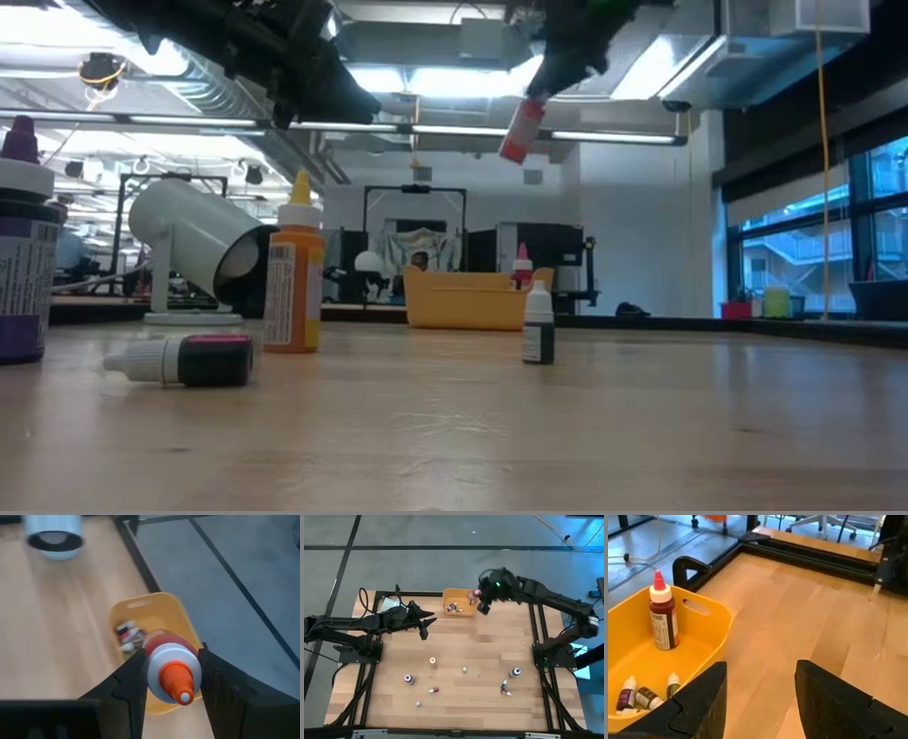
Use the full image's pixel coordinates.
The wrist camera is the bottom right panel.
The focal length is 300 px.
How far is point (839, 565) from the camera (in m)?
0.640
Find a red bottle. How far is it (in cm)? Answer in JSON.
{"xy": [661, 619], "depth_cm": 40.6}
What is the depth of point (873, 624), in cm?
51.1
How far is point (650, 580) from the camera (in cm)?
224.4
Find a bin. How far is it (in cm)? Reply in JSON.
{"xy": [623, 671], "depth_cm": 40.2}
